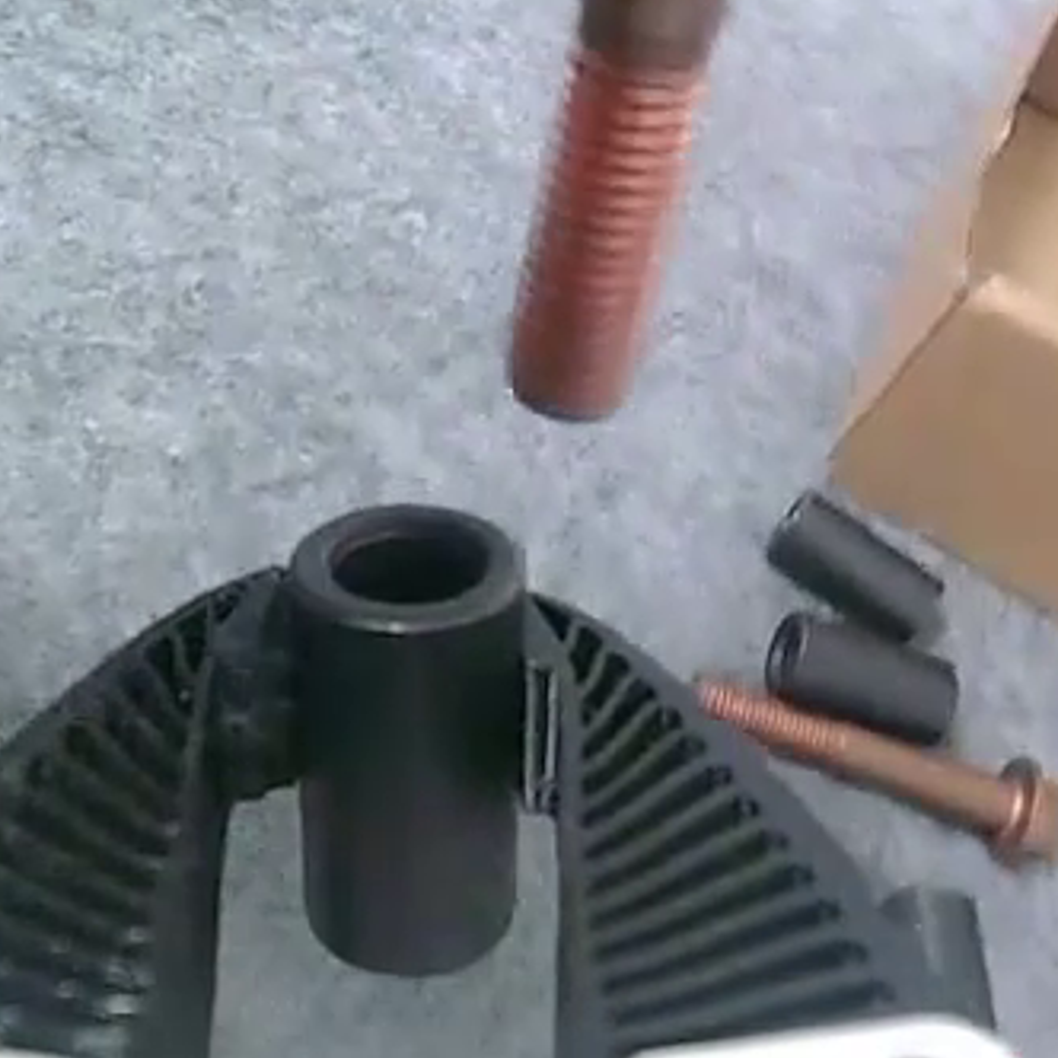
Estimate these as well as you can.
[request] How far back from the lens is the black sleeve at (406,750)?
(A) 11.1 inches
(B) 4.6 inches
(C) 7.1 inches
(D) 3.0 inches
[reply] B
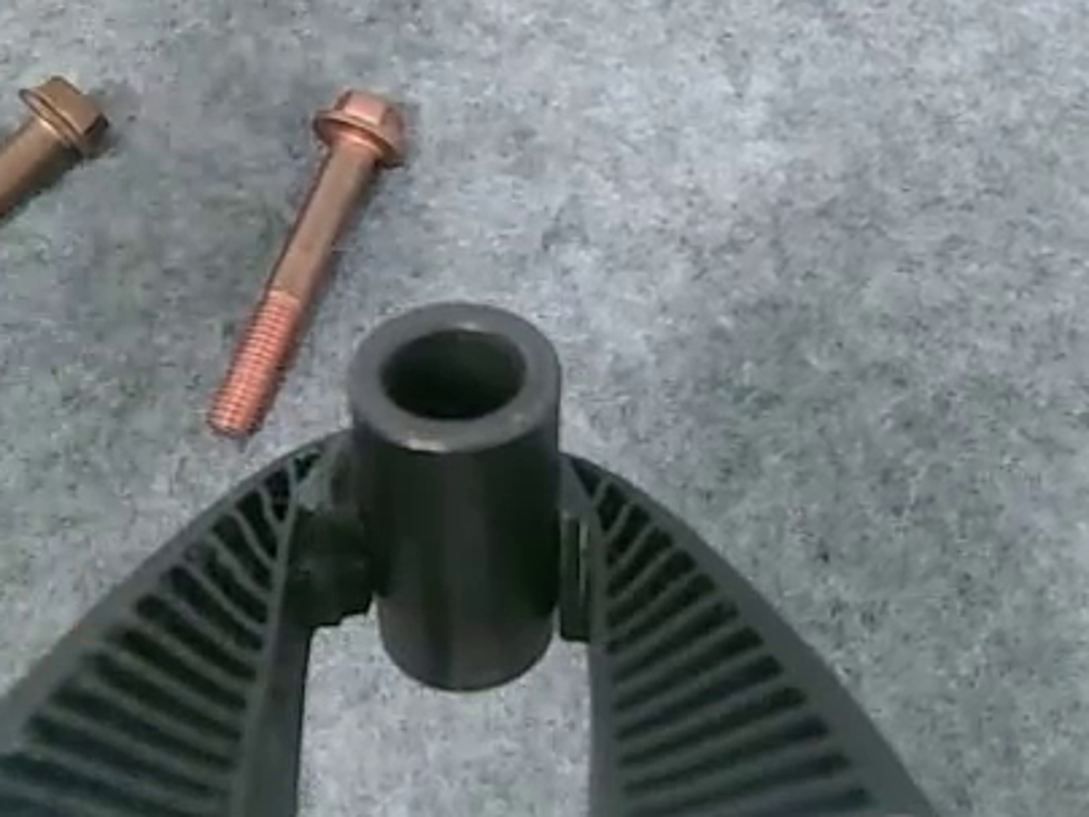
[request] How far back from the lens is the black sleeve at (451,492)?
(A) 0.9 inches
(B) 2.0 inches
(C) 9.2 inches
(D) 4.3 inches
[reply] D
